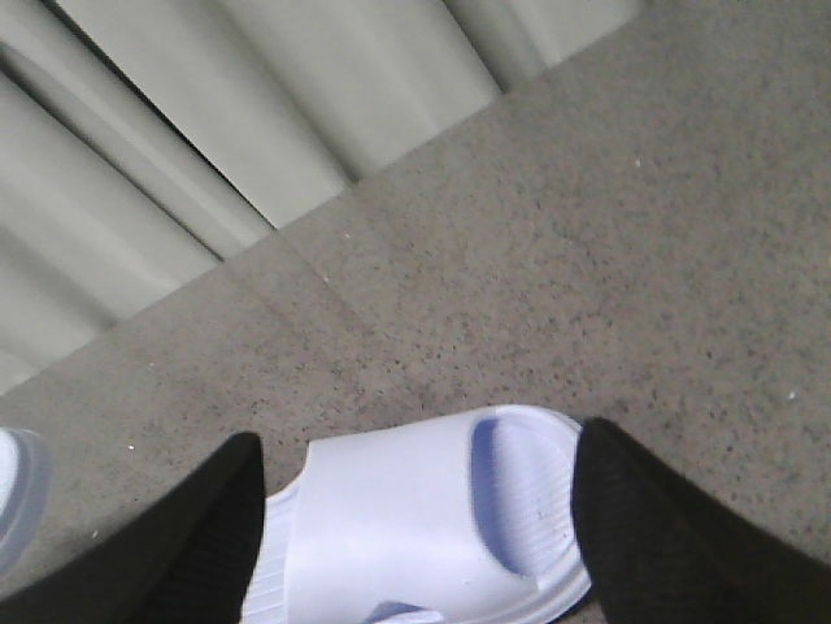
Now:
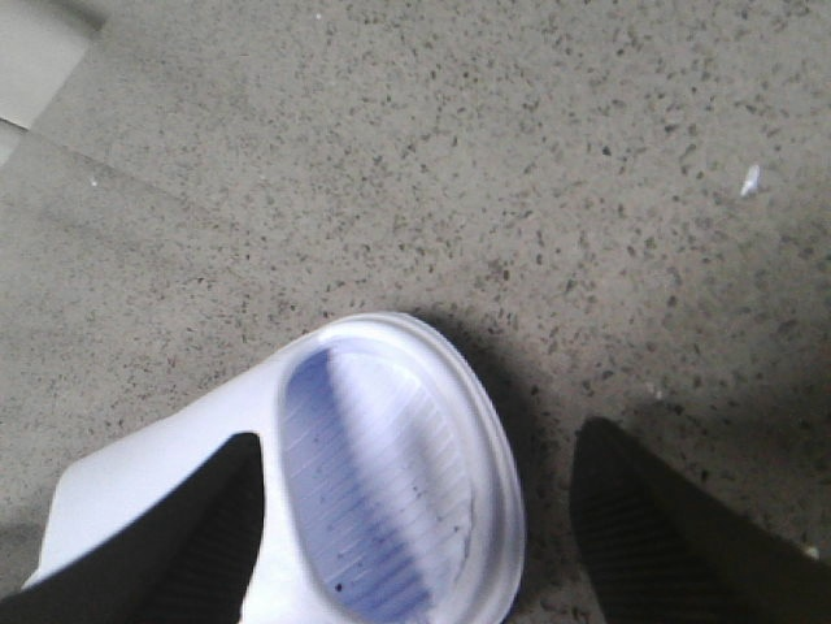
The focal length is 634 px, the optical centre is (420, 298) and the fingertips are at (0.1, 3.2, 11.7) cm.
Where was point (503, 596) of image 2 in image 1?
[581, 586]
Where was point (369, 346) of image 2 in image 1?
[530, 423]
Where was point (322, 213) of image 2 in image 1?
[502, 342]
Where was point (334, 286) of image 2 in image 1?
[500, 389]
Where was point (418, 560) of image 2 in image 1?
[533, 553]
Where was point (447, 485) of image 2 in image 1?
[563, 512]
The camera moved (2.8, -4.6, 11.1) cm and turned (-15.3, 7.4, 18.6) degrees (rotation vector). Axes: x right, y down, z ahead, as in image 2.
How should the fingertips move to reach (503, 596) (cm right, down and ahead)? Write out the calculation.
Match in image 1: (581, 586)
Lens distortion: small
Without the rotation = (581, 586) rotated by (15.3, -7.4, -18.6) degrees = (538, 351)
Parallax in y = 351 - 596 = -245 px
Pixels from centre = 351 - 298 = 53 px
Depth = (focal length * move down - pixels from centre * move ahead) / parallax = (634 * (-4.6) - 53 * 11.1) / (-245) = (-2916.4 - 588.3) / (-245) = -3504.7 / (-245) = 14.3 cm
Right of the camera = (x - centre x) * depth / focal length = (503 - 420) * 14.3 / 634 = 1.9 cm
Down from the camera = (y - centre y) * depth / focal length = (596 - 298) * 14.3 / 634 = 6.7 cm
From the fingertips = (right, down, depth) - fingertips = (1.9, 6.7, 14.3) - (0.1, 3.2, 11.7) = (1.8, 3.5, 2.6) cm
Is that point where the fingertips would close? no
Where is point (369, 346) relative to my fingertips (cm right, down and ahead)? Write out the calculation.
Match in image 1: (530, 423)
Lens distortion: small
Without the rotation = (530, 423) rotated by (15.3, -7.4, -18.6) degrees = (453, 227)
Parallax in y = 227 - 346 = -119 px
Pixels from centre = 227 - 298 = -71 px
Depth = (focal length * move down - pixels from centre * move ahead) / parallax = (634 * (-4.6) - (-71) * 11.1) / (-119) = (-2916.4 - (-788.1)) / (-119) = -2128.3 / (-119) = 17.9 cm
Right of the camera = (x - centre x) * depth / focal length = (369 - 420) * 17.9 / 634 = -1.4 cm
Down from the camera = (y - centre y) * depth / focal length = (346 - 298) * 17.9 / 634 = 1.4 cm
From the fingertips = (right, down, depth) - fingertips = (-1.4, 1.4, 17.9) - (0.1, 3.2, 11.7) = (-1.5, -1.8, 6.2) cm
Is that point where the fingertips would close? no
